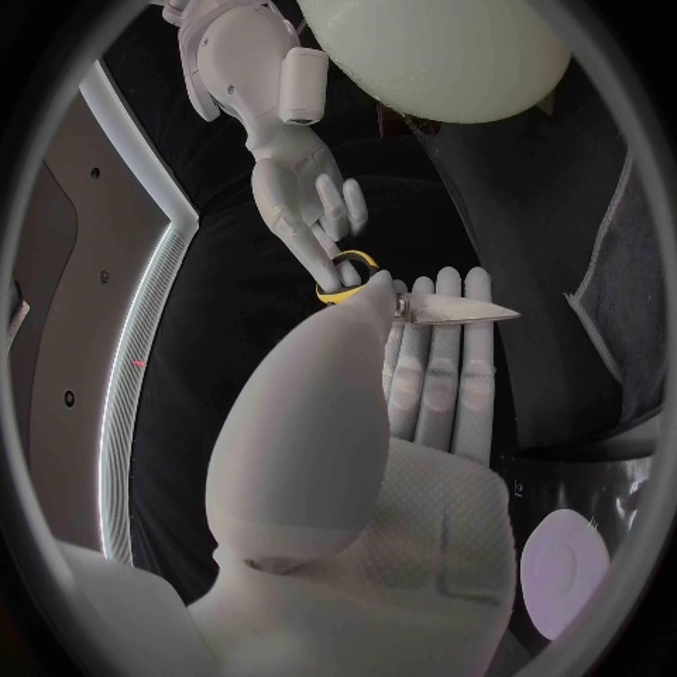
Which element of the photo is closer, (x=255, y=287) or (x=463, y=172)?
(x=463, y=172)

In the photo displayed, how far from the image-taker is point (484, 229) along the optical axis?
0.176m

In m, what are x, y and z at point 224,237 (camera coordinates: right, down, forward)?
(-0.634, -0.446, 0.894)

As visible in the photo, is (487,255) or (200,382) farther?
(200,382)

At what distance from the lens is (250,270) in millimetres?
738

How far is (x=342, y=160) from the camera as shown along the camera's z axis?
2.701ft

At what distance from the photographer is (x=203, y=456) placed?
1.644 ft

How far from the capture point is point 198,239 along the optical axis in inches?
39.49

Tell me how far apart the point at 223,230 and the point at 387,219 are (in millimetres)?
902

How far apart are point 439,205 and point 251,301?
0.785 metres

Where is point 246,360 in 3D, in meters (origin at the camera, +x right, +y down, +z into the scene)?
(-0.311, 0.058, 0.591)

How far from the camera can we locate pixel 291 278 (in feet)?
2.178

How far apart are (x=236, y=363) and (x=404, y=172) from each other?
0.938 meters

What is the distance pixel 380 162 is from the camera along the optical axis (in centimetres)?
76.5

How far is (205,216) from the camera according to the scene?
109.4 cm

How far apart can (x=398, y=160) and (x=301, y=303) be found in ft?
2.386

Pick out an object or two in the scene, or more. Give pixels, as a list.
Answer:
- balloon (423, 58)
- blades (456, 309)

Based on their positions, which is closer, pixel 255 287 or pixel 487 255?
pixel 487 255
